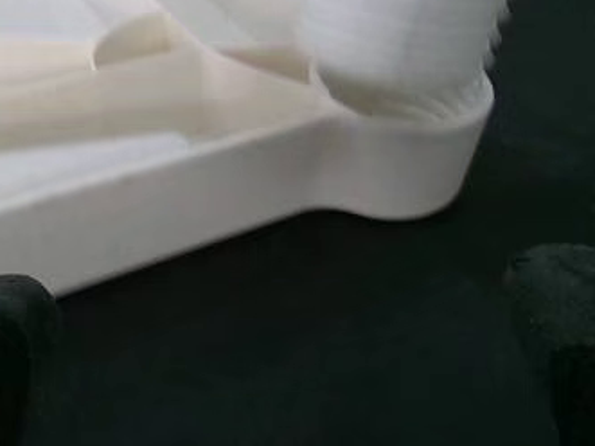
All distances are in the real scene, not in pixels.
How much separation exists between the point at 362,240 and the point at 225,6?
0.163 m

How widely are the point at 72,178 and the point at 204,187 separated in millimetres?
35

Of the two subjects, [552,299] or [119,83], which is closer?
[552,299]

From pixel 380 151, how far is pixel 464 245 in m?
0.042

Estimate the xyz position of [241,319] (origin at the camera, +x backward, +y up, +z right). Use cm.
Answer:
(-19.4, -2.5, -1.5)

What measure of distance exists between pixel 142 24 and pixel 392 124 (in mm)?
91

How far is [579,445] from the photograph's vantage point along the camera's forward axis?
84mm

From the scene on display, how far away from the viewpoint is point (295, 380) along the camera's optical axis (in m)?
0.183

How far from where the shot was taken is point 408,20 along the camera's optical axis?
18.3cm

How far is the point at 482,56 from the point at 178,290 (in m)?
0.102

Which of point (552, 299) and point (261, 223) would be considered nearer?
point (552, 299)

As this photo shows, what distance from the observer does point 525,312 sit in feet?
0.314

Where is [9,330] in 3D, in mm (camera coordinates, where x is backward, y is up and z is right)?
(-82, -12, -33)

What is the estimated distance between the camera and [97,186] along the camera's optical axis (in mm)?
174

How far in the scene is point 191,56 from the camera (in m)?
0.216

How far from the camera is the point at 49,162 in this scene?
179 millimetres

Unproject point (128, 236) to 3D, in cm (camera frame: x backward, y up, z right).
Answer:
(-18.7, -0.3, -4.4)

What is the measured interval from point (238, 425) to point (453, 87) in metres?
0.104

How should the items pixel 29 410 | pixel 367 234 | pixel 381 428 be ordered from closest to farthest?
pixel 29 410, pixel 381 428, pixel 367 234

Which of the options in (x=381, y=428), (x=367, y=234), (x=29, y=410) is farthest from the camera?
(x=367, y=234)

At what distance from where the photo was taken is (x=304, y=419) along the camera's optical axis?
0.175 m

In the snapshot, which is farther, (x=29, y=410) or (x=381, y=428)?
(x=381, y=428)

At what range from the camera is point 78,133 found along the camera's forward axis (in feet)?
0.695
